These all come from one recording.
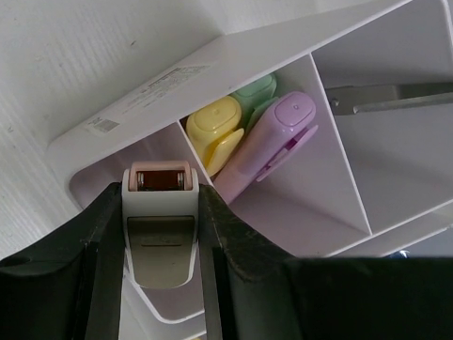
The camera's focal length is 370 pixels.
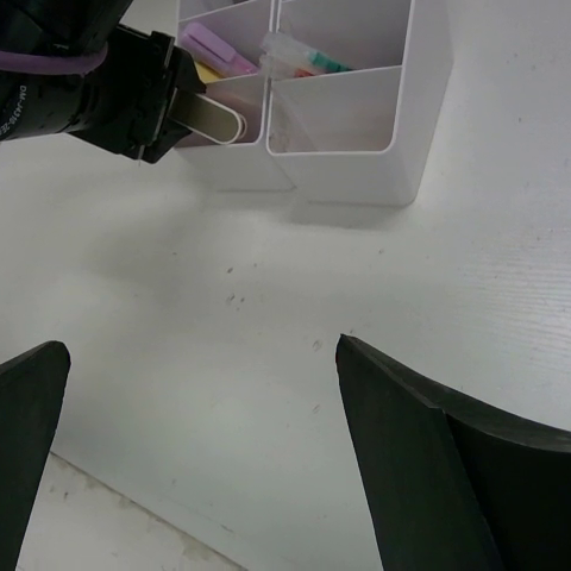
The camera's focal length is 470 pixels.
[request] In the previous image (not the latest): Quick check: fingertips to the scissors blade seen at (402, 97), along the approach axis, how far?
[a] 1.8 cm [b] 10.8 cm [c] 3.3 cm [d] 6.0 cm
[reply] [c]
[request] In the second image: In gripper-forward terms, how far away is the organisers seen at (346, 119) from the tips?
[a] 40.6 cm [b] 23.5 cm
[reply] [b]
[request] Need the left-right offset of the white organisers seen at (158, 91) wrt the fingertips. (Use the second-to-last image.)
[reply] Left: 0.5 cm
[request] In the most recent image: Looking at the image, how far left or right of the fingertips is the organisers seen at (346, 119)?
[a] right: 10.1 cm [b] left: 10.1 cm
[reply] [a]
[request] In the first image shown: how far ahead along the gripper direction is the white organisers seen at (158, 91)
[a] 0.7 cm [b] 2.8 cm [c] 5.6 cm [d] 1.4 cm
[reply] [c]
